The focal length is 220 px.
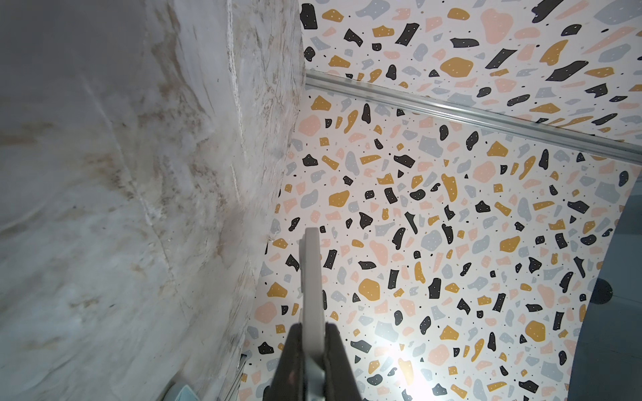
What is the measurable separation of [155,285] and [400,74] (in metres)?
0.610

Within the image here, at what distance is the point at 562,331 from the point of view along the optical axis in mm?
658

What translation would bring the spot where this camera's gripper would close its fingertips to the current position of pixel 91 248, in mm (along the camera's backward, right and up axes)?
(-24, -117, 33)

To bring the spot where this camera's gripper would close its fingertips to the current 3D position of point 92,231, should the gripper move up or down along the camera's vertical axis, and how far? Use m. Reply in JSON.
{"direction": "up", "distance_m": 0.041}

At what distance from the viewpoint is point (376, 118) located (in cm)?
62.8

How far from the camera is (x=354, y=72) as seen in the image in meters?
0.568

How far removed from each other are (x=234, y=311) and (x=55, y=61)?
0.389m

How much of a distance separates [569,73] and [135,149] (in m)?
0.701

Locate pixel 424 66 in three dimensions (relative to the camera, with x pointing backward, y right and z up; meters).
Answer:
(-0.501, 0.239, 0.300)

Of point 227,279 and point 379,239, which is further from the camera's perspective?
point 379,239

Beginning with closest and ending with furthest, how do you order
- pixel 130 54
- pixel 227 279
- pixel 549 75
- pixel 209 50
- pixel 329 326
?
pixel 329 326 < pixel 130 54 < pixel 209 50 < pixel 227 279 < pixel 549 75

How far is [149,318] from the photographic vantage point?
6.99 inches

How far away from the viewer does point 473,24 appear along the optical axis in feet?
1.271

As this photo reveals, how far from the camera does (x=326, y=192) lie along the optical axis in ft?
2.053

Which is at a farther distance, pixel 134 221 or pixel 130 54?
pixel 134 221

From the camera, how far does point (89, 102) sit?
4.03 inches

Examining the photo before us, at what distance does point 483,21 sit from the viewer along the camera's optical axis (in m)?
0.379

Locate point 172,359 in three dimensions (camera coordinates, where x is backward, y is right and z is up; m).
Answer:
(-0.225, -0.144, -0.139)

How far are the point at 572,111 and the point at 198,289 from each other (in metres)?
0.837

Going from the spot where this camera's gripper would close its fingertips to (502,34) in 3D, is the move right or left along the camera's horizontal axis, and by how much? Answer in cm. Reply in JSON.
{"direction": "right", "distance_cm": 32.2}

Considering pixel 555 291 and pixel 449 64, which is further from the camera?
pixel 555 291

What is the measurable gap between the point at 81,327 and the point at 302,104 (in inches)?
23.97

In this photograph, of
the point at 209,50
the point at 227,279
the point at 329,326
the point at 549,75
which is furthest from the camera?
the point at 549,75

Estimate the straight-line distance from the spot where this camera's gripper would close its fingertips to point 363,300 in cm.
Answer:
58.3

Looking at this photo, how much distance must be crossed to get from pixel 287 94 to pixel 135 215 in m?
0.353

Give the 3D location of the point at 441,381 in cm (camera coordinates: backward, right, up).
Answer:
(-64.4, 35.8, -45.4)

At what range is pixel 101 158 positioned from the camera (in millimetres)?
113
